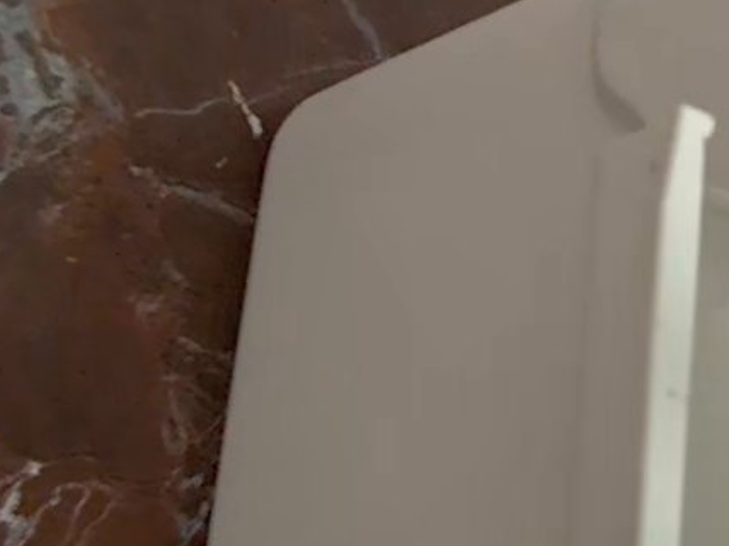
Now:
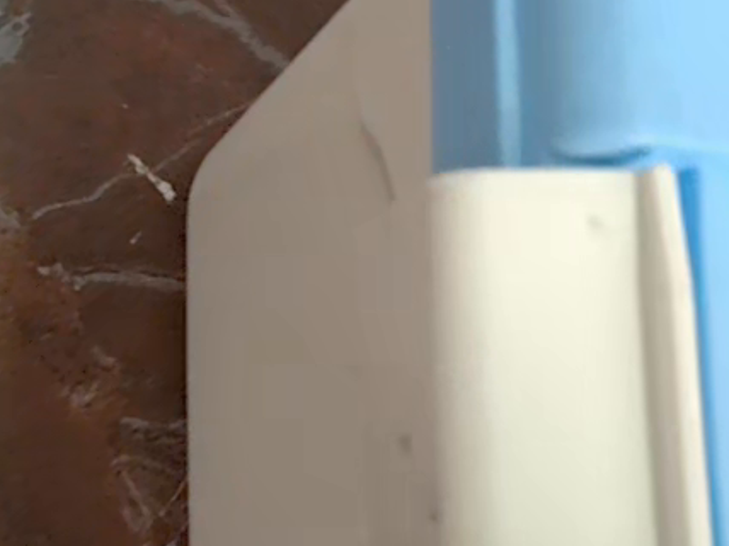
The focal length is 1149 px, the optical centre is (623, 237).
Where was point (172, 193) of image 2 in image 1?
[261, 129]
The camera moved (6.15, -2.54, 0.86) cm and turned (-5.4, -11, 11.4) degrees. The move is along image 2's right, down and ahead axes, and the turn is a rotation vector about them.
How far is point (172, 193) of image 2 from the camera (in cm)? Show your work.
Match in image 1: (261, 129)
Lens distortion: small, but non-square pixels can throw off triangulation
Depth ≈ 24.6 cm
